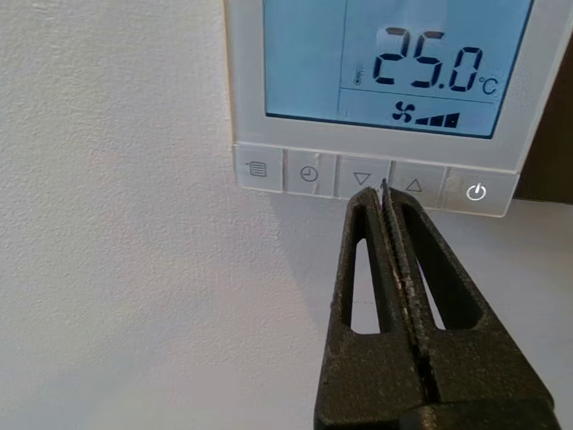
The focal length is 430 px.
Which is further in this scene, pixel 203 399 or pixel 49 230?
pixel 203 399

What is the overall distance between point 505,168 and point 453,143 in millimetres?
17

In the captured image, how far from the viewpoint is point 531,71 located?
10.4 cm

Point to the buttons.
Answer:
[361,177]

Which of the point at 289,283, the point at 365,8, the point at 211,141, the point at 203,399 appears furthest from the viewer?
the point at 203,399

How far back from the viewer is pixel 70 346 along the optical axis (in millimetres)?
241

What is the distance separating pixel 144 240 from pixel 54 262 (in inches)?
1.98

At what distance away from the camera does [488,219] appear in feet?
0.516

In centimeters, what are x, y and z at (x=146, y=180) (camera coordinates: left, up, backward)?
(5.5, 1.4, -17.6)

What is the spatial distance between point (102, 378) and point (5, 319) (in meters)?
0.060

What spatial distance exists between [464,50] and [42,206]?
178mm

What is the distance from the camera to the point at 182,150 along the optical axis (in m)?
0.164

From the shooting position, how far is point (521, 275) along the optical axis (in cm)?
17.3

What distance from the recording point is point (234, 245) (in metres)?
0.187

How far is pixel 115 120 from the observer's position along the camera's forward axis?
6.41 inches

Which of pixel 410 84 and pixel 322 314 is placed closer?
pixel 410 84

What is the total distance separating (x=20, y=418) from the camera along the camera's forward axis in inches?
11.21

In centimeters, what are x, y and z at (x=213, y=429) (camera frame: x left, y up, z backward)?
(4.5, -13.3, -26.4)
